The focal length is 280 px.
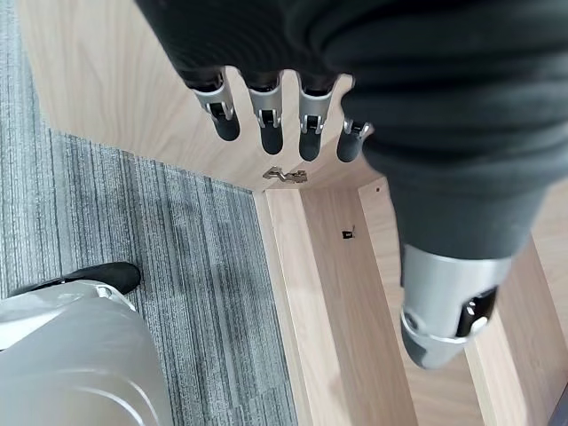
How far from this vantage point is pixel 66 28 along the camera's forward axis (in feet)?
0.981

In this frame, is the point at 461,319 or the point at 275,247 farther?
the point at 275,247

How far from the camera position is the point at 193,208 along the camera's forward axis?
617mm

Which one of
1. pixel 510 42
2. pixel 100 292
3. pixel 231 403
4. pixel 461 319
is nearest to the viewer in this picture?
pixel 510 42

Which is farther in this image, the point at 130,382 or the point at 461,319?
the point at 130,382

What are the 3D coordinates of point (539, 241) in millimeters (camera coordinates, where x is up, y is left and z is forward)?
(-25, -460, 513)

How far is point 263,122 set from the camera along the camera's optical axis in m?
0.171

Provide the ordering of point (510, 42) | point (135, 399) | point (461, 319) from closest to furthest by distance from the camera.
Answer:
1. point (510, 42)
2. point (461, 319)
3. point (135, 399)

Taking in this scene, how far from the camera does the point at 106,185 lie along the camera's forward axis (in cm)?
53.3

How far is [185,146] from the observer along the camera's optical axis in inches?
19.90

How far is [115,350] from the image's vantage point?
0.579 ft

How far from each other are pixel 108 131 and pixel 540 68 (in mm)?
570

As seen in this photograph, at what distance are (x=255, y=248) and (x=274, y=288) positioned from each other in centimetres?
11.0

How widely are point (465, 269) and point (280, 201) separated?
0.612 meters

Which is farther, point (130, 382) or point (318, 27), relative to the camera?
point (130, 382)

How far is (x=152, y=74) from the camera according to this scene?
35.5 centimetres

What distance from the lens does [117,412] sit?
0.137 m

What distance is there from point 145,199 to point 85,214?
10.5 centimetres

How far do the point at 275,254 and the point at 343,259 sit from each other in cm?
19.3

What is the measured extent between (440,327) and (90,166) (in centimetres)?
62.9

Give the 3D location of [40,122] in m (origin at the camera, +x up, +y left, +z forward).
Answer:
(0.191, 0.448, 0.497)

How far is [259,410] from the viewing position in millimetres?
603

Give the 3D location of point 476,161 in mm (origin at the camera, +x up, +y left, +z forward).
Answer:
(12, -34, 51)
